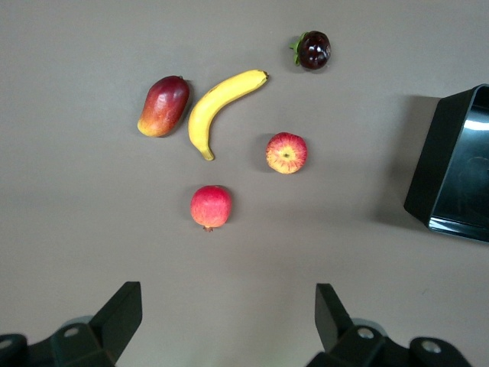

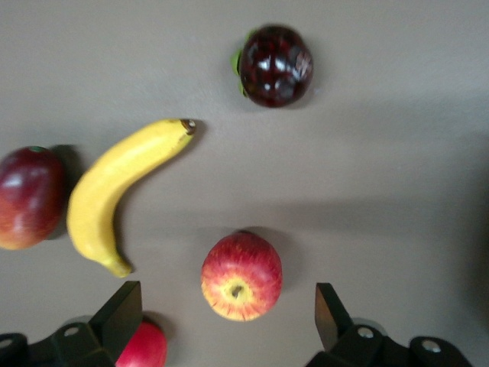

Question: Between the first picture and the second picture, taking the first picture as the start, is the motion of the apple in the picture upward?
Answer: no

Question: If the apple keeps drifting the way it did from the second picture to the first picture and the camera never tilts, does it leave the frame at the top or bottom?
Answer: top

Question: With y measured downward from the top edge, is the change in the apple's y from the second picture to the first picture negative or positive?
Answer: negative

